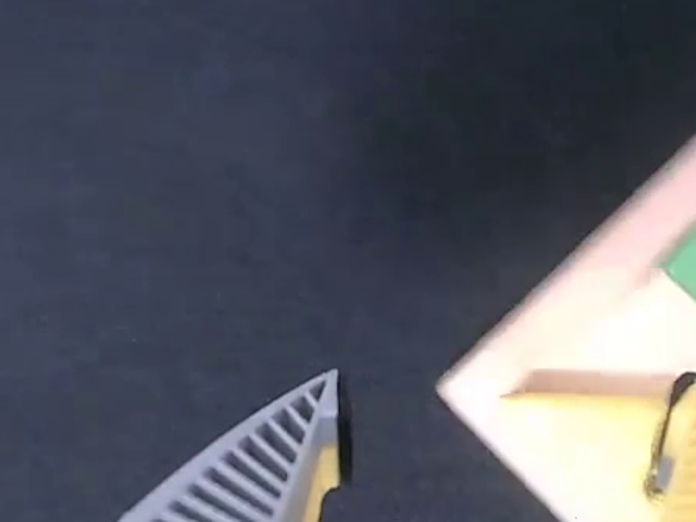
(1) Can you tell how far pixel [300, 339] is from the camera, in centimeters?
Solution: 16.6
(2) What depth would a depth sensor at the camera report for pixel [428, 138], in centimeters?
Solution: 15.1
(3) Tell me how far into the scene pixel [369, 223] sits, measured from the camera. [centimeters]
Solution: 15.8
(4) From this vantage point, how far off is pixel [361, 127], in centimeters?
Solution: 15.5
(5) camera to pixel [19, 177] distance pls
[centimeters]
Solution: 17.8
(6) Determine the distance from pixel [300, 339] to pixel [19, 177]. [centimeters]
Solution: 7.9
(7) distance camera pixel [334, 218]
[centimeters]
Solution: 16.0
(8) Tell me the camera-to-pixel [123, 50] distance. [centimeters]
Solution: 16.5
